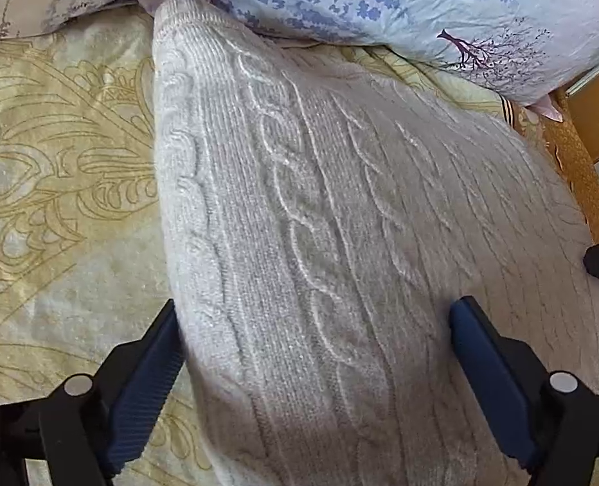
(1) how far is the surface at x=94, y=274 from the surface at x=516, y=286 in real life
Solution: The surface at x=516, y=286 and the surface at x=94, y=274 are 158 mm apart.
(2) how far is the surface at x=437, y=151 from the surface at x=463, y=66 in real life
Solution: The surface at x=463, y=66 and the surface at x=437, y=151 are 157 mm apart.
(3) how far is the surface at x=100, y=17 from the surface at x=519, y=43 in real life
Solution: The surface at x=519, y=43 and the surface at x=100, y=17 are 280 mm apart.
(4) Range to the surface at x=516, y=286?
Solution: In camera coordinates, the surface at x=516, y=286 has a depth of 142 mm.
(5) Less than 200 mm between the lens and the surface at x=315, y=153? Answer yes or no.
Solution: yes
(6) depth from camera for the surface at x=463, y=66
Solution: The depth of the surface at x=463, y=66 is 263 mm.
(7) Relative to the camera, is the surface at x=100, y=17 nearer than the surface at x=94, y=274? Answer yes or no.
Solution: no
(8) What depth would a depth sensor at the camera report for the surface at x=519, y=43?
Solution: From the lens, the surface at x=519, y=43 is about 232 mm away.
